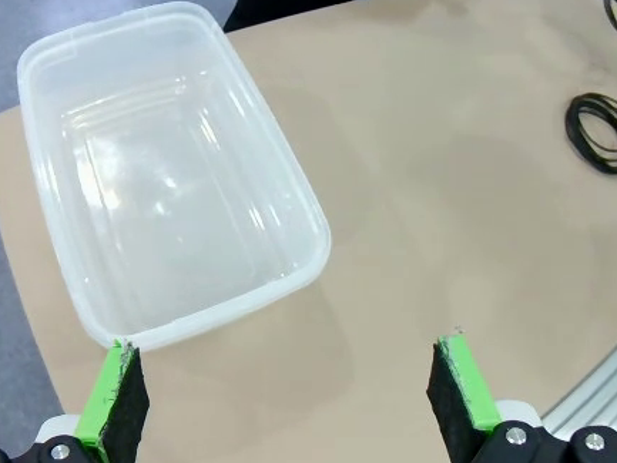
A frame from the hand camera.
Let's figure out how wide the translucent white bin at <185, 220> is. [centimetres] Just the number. 21.2
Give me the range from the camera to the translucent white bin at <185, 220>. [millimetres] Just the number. 516
